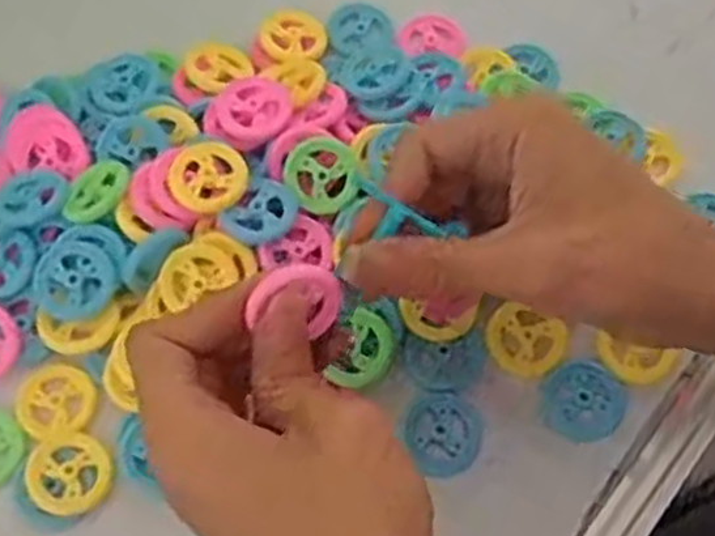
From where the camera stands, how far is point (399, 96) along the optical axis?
383mm

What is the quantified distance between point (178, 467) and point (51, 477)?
110 mm

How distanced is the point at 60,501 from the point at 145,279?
0.283 ft

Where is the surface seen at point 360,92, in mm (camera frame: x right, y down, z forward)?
(1, -73, 384)

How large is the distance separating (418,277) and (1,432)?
174 mm

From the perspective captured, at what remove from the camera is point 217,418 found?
0.25 meters

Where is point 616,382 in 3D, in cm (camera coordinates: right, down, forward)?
(9.6, 4.2, 34.8)

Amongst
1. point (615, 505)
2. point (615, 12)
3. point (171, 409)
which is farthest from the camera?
point (615, 12)

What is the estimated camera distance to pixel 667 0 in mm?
426

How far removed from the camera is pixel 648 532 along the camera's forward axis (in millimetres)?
333

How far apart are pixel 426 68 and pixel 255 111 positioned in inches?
2.98

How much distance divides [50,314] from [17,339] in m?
0.02

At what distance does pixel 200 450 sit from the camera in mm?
242

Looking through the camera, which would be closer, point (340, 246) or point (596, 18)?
point (340, 246)

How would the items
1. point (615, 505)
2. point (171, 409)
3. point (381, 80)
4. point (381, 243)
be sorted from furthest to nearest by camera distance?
point (381, 80)
point (615, 505)
point (381, 243)
point (171, 409)

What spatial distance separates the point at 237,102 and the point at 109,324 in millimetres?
102

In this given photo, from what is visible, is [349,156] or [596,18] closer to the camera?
[349,156]

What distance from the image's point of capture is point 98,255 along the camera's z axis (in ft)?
1.14

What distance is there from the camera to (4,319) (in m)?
0.35

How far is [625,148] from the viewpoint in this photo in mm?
387

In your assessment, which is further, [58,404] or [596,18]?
[596,18]

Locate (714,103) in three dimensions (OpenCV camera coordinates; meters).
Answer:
(0.157, -0.073, 0.413)

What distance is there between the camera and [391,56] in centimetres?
38.9
